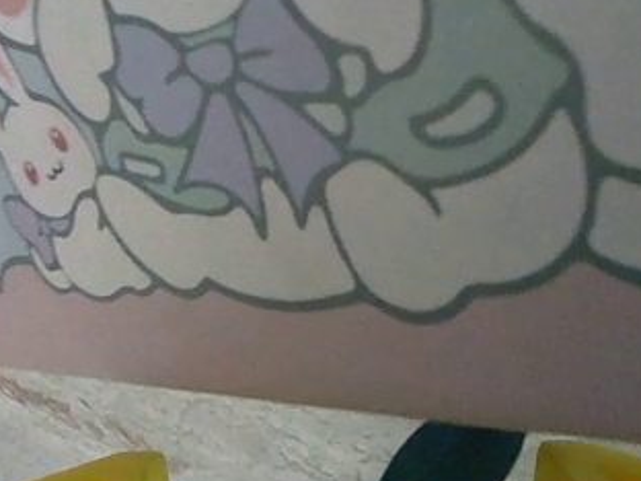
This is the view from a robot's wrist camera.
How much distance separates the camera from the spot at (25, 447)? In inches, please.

12.0 inches

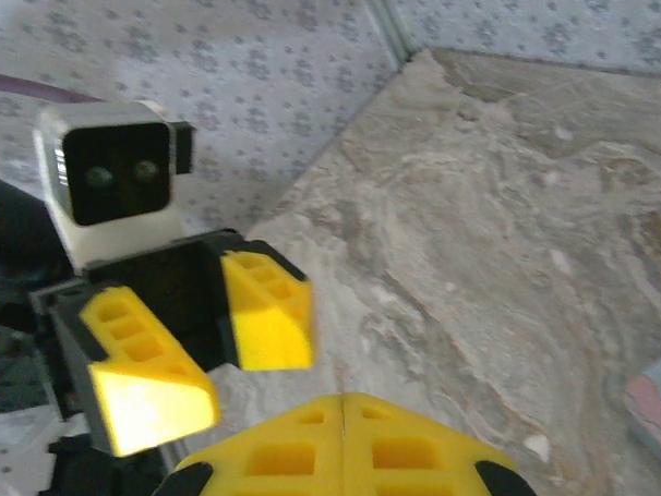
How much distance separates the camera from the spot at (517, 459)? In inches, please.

13.8 inches

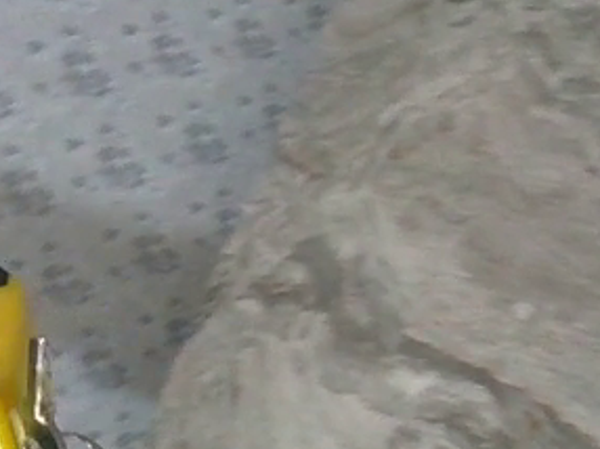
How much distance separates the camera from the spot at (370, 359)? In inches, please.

19.8 inches

